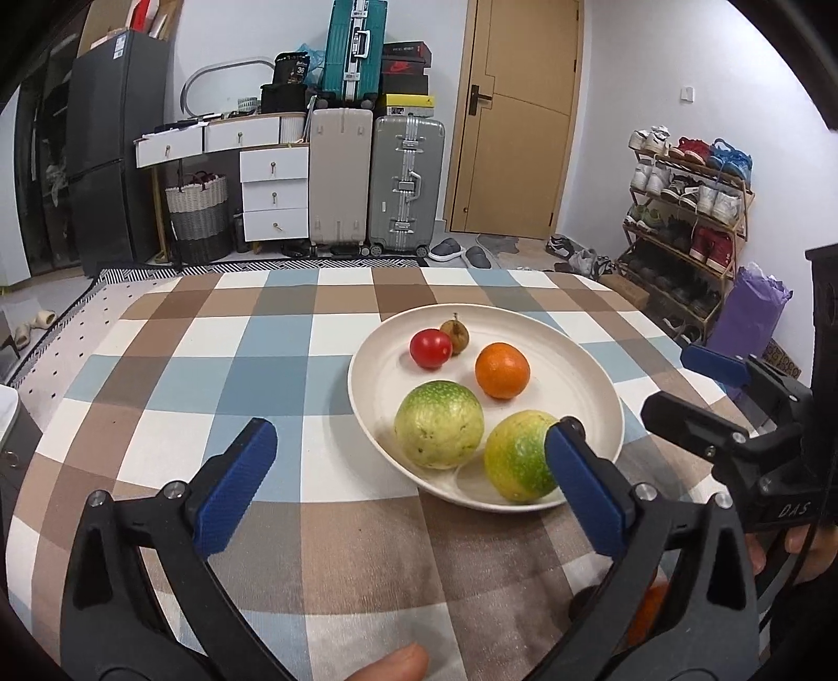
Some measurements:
Q: What's the straight distance from the cream plate at (569,384) over to the large green fruit at (440,415)?
A: 149 millimeters
Q: Of the red tomato at (432,348) and the large green fruit at (440,415), which one is farther from the camera?
A: The red tomato
Q: Grasp planning: width of the red tomato at (432,348)?
A: 31 millimeters
